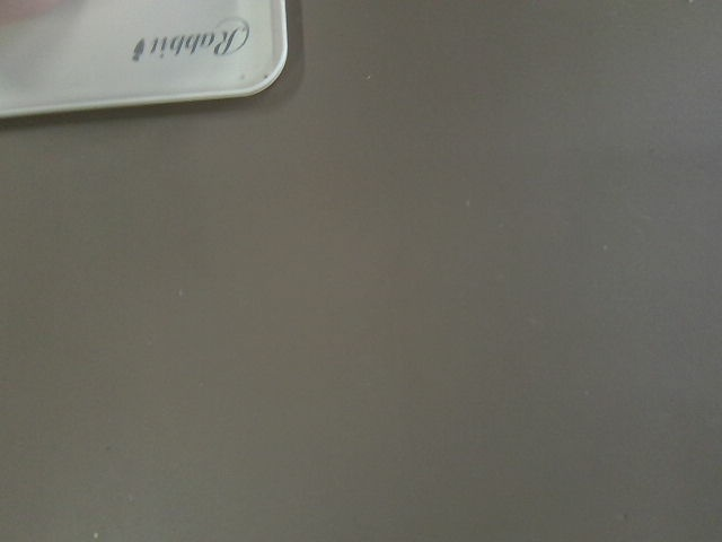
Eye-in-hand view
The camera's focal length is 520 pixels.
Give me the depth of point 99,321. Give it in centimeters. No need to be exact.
38
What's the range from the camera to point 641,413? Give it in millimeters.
343
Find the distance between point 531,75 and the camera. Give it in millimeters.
362
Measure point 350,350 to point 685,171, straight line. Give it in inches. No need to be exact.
10
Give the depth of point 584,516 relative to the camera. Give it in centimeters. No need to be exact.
34
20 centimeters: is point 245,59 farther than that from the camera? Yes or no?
Yes
